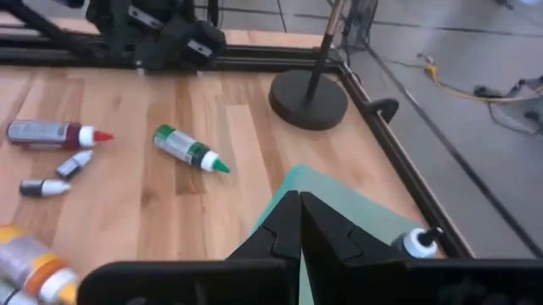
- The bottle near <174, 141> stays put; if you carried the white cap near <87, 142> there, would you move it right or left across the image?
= right
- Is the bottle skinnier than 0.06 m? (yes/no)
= yes
